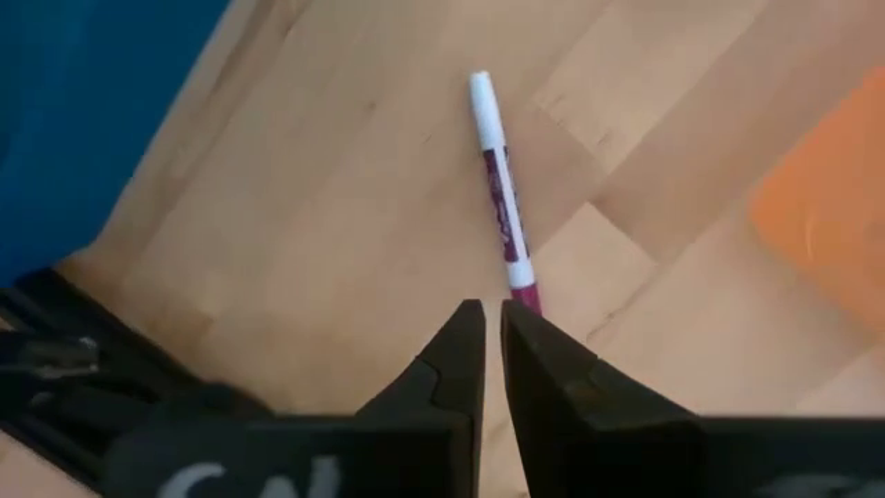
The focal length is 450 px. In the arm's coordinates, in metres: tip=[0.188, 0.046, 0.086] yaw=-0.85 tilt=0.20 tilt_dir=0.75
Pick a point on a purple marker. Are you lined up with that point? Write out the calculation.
Purple marker: pixel (501, 208)
Going straight down, the gripper lands at: (469, 254)
Offset right in the picture ~ 0.013 m
Offset up in the picture ~ 0.022 m
Picture right, in the arm's axes = (cos(yaw), sin(yaw)) = (cos(-0.85), sin(-0.85)) = (0.660, -0.751)
Picture up, in the arm's axes = (-sin(yaw), cos(yaw)) = (0.751, 0.660)
Move = offset right * picture right + offset up * picture up = 0.013 * (0.660, -0.751) + 0.022 * (0.751, 0.660) = (0.025, 0.005) m
New position = tip + move = (0.188, 0.046) + (0.025, 0.005) = (0.213, 0.051) m
Length of the move = sqrt(0.025**2 + 0.005**2) = 0.025 m
Lined up (within 0.02 m)? 0.025 >= 0.02, so no
